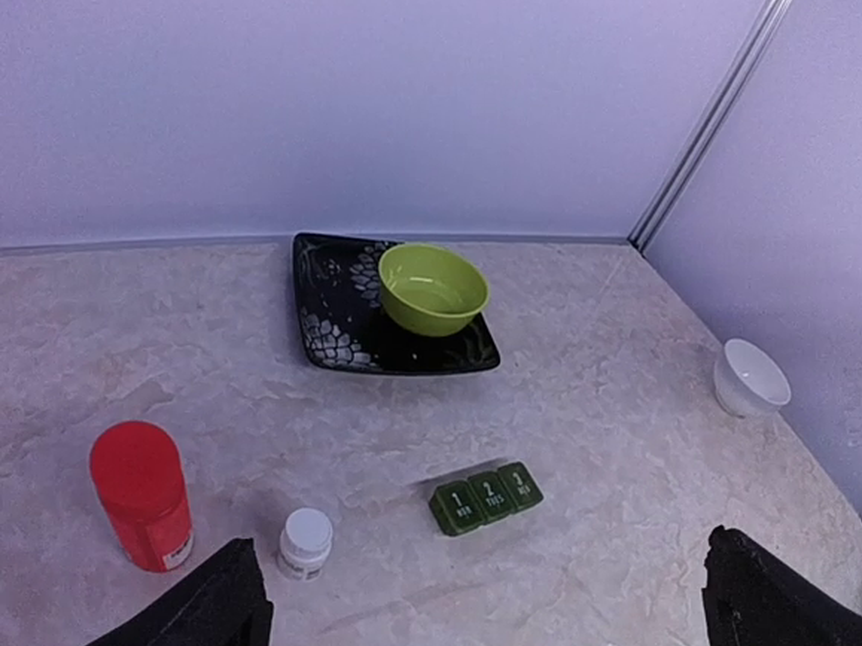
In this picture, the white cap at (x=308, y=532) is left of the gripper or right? left
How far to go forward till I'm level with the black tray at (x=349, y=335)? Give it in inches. 14.3
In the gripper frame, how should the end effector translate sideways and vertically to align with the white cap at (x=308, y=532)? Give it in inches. 4.0 left, 6.2 down
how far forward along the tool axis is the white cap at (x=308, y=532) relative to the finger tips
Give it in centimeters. 13.6
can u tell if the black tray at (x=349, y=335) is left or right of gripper left
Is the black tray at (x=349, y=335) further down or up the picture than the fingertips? up
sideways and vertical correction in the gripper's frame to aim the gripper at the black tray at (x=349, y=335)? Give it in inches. 4.8 left, 5.8 down
